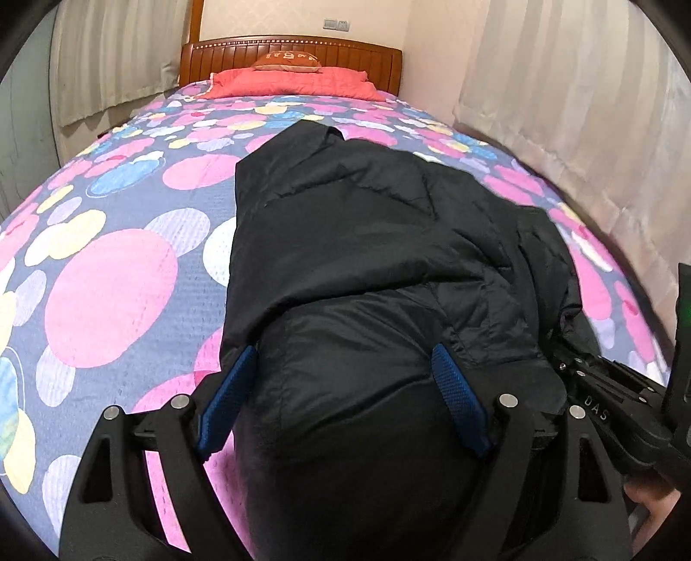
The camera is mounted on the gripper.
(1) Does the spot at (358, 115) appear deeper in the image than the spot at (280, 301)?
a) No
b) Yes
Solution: b
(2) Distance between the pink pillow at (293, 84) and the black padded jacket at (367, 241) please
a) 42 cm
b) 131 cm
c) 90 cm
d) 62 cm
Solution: b
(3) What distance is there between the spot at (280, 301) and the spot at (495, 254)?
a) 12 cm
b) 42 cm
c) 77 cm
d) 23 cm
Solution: a
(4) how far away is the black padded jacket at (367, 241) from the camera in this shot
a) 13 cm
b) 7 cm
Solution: a
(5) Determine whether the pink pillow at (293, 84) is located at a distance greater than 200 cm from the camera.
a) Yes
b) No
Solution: b
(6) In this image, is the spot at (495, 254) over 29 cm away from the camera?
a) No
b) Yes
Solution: a
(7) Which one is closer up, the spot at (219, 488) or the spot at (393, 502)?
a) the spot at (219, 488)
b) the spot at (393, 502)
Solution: b
